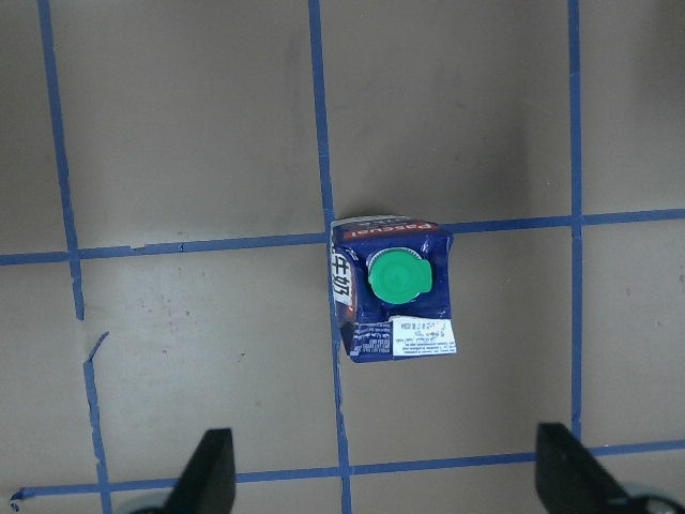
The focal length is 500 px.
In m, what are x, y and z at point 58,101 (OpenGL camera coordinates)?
(-0.261, 0.142, -0.452)

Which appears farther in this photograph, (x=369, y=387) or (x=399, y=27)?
(x=369, y=387)

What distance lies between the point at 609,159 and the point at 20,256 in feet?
1.848

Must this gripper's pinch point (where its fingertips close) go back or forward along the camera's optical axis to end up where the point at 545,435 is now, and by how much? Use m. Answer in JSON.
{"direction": "back", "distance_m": 0.021}

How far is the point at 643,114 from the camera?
464mm

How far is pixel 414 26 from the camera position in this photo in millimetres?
449

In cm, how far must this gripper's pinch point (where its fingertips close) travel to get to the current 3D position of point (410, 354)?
12.6

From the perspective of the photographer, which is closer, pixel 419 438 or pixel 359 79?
pixel 359 79

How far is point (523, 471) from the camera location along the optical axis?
0.510 m

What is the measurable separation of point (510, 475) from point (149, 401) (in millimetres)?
372

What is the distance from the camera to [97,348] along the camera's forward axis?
0.482 meters

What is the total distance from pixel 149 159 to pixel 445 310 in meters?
0.321

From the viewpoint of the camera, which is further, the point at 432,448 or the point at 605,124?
the point at 432,448

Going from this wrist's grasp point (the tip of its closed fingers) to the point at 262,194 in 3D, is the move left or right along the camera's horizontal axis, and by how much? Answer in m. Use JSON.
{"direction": "left", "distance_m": 0.089}

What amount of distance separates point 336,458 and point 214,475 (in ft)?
1.338

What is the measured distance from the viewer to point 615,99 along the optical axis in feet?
1.515

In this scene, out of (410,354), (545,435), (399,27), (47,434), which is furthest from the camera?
(47,434)

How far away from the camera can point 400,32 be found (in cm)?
45.0

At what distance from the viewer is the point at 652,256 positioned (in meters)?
0.483

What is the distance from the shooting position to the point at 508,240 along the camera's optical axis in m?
0.477

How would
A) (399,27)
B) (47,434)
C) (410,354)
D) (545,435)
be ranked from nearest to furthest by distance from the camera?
(545,435) → (410,354) → (399,27) → (47,434)

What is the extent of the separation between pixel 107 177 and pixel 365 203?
0.241m

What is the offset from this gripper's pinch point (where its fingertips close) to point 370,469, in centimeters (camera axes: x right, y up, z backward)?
(1.5, -15.8, -34.6)

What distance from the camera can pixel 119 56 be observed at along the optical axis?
0.447m

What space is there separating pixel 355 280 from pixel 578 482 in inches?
7.20

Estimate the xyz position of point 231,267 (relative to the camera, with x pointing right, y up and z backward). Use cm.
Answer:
(-10.8, -1.0, -47.5)

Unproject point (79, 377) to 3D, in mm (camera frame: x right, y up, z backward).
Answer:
(-259, -118, -486)
